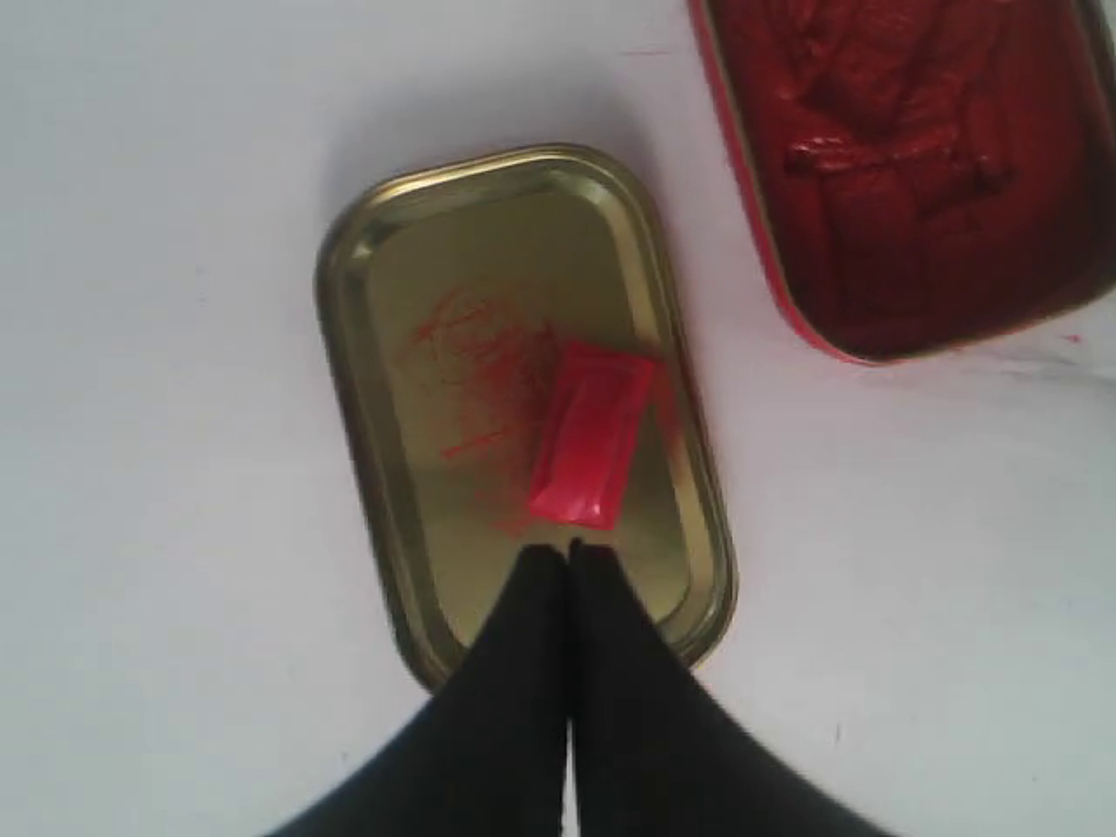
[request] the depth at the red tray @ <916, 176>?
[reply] Roughly 0.205 m.
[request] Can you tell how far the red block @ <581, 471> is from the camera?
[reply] Roughly 0.187 m.
